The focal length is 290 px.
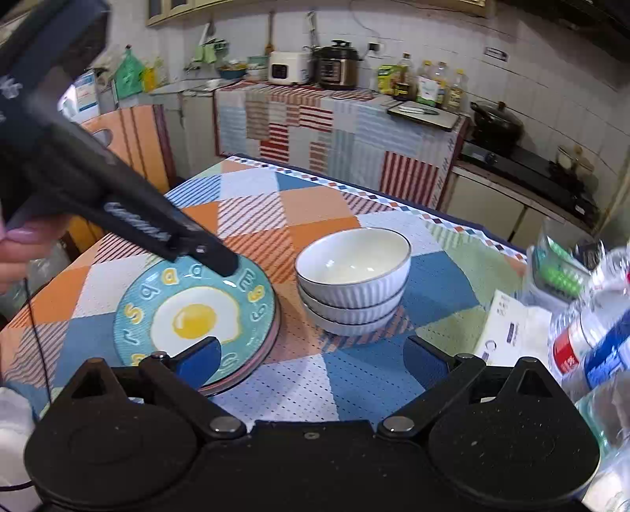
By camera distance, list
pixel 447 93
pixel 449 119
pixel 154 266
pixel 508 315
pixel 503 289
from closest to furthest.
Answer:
pixel 508 315 < pixel 154 266 < pixel 503 289 < pixel 449 119 < pixel 447 93

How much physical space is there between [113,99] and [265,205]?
2.202 m

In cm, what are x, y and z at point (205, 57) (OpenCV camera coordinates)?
(-74.8, -154.0, 158.8)

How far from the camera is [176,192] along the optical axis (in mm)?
585

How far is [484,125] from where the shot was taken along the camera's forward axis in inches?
39.76

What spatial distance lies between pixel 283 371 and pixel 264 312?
6.9cm

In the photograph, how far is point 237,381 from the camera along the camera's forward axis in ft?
0.859

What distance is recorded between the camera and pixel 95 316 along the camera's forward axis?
13.68 inches

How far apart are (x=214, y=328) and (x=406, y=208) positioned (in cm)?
41.1

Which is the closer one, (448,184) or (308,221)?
(308,221)

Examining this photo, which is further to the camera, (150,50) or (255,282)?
(150,50)

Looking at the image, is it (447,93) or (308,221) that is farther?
(447,93)

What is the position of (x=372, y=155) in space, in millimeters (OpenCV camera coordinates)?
(277, -526, 1223)

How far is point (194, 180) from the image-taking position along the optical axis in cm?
62.2

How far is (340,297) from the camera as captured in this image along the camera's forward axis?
261mm

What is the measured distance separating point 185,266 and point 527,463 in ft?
1.306

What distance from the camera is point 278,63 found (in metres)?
1.292

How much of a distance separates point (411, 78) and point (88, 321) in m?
1.580

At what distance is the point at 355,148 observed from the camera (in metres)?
1.239

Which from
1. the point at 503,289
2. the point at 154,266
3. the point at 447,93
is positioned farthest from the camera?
the point at 447,93

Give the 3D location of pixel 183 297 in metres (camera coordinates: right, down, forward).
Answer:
(-0.161, 0.031, 0.349)

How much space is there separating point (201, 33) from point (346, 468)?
2573 millimetres

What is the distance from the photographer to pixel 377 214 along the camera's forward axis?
0.522 metres
